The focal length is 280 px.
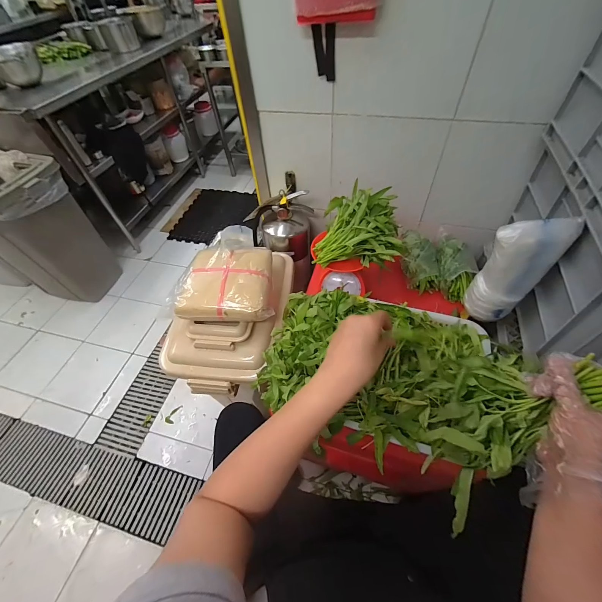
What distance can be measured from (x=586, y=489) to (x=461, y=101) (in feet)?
2.578

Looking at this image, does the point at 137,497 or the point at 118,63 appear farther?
the point at 118,63

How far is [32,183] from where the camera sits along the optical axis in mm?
1209

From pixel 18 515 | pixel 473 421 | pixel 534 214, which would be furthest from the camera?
pixel 18 515

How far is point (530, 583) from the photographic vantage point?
330mm

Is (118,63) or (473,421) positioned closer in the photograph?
(473,421)

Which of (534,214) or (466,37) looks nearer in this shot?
(466,37)

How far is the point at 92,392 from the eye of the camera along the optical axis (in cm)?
134.8

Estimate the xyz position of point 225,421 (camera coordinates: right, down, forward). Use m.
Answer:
(-0.186, 0.297, 0.697)

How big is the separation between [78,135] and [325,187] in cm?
170.5

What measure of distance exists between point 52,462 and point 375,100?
1.775 m

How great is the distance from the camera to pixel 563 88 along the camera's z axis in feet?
1.833

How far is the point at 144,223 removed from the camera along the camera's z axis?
2038 mm

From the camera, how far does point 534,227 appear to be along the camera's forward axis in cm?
50.3

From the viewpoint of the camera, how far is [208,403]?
1261mm

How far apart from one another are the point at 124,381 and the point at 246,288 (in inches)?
41.48

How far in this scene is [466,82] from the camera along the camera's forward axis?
2.143 ft

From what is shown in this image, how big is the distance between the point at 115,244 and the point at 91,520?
1.883m

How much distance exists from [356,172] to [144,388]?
132.0 centimetres

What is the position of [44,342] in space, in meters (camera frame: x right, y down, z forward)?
(-1.409, 0.228, 1.548)

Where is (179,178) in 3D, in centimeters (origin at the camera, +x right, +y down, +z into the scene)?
(-103.7, -104.6, 241.2)

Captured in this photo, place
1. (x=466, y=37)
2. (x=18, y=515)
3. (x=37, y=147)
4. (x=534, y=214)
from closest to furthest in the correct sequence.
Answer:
1. (x=466, y=37)
2. (x=534, y=214)
3. (x=18, y=515)
4. (x=37, y=147)

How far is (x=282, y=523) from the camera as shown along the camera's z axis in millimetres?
484
